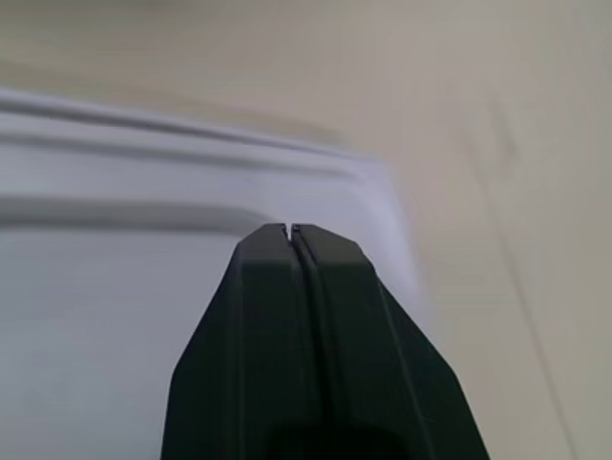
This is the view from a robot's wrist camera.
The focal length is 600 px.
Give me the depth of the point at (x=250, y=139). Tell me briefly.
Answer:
Its depth is about 6.2 inches.
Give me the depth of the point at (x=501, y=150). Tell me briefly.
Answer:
Its depth is about 10.2 inches.
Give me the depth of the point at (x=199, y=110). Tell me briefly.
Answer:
Its depth is about 5.9 inches.
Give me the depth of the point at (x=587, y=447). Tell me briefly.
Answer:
Its depth is about 8.8 inches.
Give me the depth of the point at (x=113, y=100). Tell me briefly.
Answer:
Its depth is about 5.2 inches.
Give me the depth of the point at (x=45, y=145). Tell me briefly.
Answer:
Its depth is about 4.6 inches.
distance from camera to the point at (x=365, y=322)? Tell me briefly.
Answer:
2.7 inches from the camera.
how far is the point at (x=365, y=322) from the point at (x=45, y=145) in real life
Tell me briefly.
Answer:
I get 3.2 inches.
